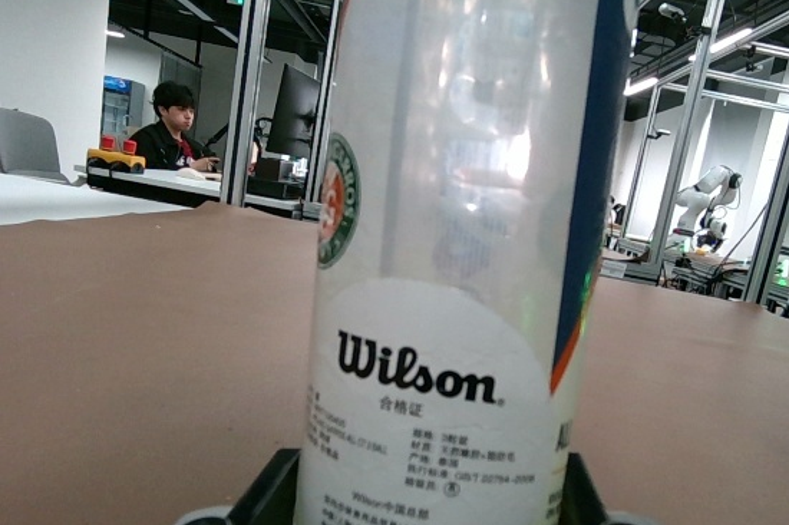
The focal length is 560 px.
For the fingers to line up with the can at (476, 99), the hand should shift 13 millimeters to the right.
